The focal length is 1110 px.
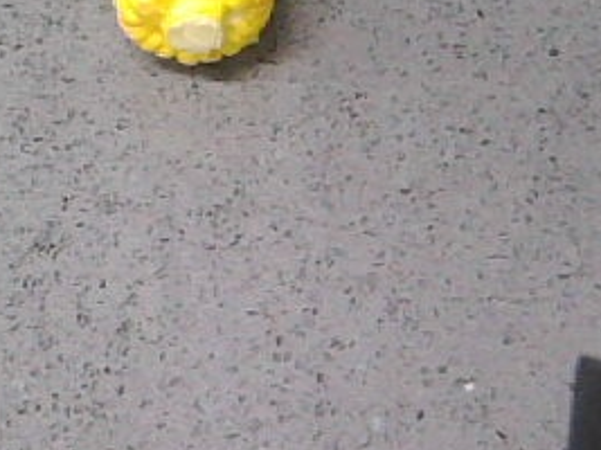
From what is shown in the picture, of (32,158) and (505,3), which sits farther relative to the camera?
(505,3)

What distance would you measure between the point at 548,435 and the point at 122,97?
15.8 cm

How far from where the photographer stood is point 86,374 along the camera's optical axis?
0.943ft

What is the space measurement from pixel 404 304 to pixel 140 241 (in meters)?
0.075

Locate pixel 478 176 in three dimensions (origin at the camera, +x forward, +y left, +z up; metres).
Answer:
(0.324, -0.051, 0.014)

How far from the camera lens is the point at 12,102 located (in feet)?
1.101

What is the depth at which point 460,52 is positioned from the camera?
35.0cm

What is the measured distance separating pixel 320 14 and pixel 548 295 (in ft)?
0.391

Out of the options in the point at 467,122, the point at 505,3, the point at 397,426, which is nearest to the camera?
the point at 397,426

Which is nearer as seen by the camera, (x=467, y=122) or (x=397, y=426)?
(x=397, y=426)

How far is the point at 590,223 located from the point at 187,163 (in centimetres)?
11.6

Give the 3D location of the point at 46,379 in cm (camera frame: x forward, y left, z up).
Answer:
(28.6, 6.6, -4.0)

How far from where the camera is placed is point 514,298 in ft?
0.992

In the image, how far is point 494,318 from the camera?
0.299m

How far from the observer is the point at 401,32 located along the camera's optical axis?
0.354 meters

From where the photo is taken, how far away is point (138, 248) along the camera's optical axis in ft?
1.012

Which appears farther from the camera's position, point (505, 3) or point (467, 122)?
point (505, 3)

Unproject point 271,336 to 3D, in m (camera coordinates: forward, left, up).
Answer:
(0.295, 0.008, -0.029)

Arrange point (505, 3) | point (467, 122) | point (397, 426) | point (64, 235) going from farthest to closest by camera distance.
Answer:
point (505, 3) > point (467, 122) > point (64, 235) > point (397, 426)

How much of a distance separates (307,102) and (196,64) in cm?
3.8

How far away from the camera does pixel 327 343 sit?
29.4 cm

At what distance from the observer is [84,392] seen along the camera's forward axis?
285 millimetres
